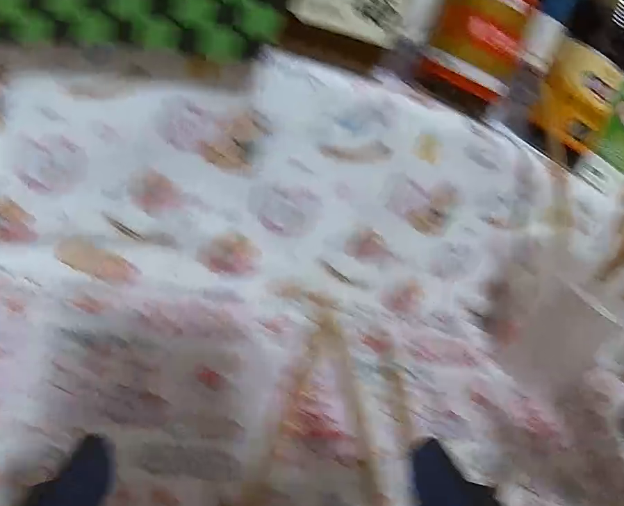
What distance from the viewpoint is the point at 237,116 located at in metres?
0.201

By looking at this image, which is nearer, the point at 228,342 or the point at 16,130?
the point at 16,130

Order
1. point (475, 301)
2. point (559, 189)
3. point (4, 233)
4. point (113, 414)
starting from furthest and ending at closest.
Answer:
1. point (475, 301)
2. point (559, 189)
3. point (4, 233)
4. point (113, 414)

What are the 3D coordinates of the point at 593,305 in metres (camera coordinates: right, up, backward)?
(0.186, -0.025, -0.235)

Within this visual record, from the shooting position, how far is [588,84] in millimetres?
254

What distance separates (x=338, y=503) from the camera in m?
0.164

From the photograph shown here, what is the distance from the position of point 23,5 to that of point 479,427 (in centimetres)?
32.1

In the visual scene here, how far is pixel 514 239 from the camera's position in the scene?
0.301 meters

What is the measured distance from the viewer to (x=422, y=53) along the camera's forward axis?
26.4 cm

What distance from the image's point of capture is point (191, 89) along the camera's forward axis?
0.608 feet

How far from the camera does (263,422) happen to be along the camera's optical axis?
0.618ft

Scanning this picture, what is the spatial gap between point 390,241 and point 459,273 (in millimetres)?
72

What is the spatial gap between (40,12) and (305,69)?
0.125 m

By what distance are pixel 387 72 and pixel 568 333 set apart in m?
0.213

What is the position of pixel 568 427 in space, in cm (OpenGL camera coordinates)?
(20.3, -12.2, -26.6)

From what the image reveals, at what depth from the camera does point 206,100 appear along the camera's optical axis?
19.1 cm

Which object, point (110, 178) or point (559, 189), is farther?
point (559, 189)

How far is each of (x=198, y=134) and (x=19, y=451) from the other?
0.549ft

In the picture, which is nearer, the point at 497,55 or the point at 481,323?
the point at 497,55

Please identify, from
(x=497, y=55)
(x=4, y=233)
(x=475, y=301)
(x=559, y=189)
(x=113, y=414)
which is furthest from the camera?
(x=475, y=301)

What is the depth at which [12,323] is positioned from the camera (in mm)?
181

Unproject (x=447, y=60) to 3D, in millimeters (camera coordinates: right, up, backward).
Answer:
(90, 127, -250)

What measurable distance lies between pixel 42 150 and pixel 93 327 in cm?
9.7
